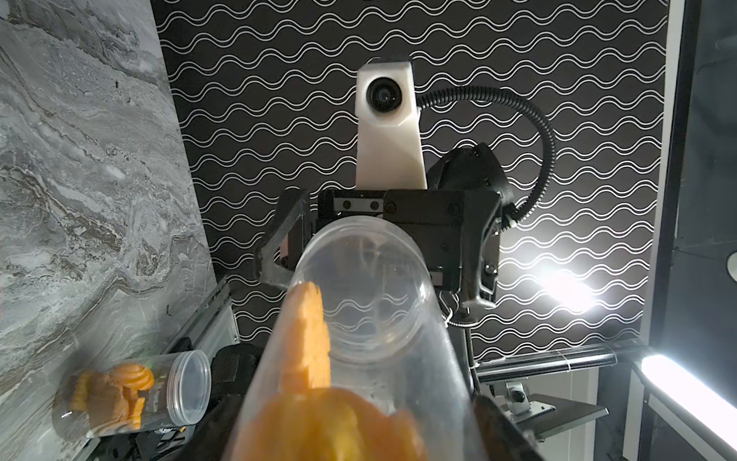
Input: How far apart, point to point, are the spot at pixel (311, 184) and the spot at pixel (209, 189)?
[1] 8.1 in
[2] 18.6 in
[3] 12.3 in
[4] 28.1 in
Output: 1
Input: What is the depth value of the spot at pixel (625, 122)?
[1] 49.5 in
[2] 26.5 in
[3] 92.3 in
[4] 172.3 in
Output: 2
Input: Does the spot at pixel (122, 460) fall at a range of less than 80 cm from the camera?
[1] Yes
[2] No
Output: 1
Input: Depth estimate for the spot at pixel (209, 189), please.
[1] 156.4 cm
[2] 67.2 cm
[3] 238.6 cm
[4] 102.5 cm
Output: 2
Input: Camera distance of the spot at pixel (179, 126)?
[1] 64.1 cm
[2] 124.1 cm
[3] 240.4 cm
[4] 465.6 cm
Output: 1
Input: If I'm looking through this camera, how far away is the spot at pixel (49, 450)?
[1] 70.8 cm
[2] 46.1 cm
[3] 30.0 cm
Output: 3
